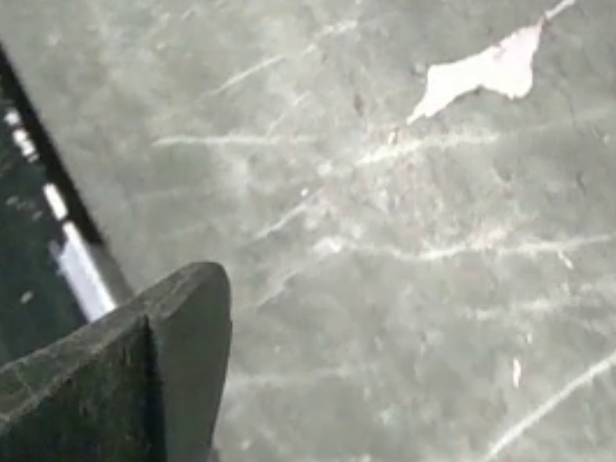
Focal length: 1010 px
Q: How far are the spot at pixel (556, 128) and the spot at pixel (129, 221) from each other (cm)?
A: About 13.1 centimetres, straight-line.
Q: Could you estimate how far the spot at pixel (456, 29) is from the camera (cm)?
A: Approximately 25.4 centimetres.
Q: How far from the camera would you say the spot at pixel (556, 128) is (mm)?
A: That's 243 millimetres.
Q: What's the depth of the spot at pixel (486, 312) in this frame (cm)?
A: Depth: 25.4 centimetres.
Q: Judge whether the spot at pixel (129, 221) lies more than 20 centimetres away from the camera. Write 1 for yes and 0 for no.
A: 1
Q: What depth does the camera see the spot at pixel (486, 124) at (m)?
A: Looks like 0.251 metres.
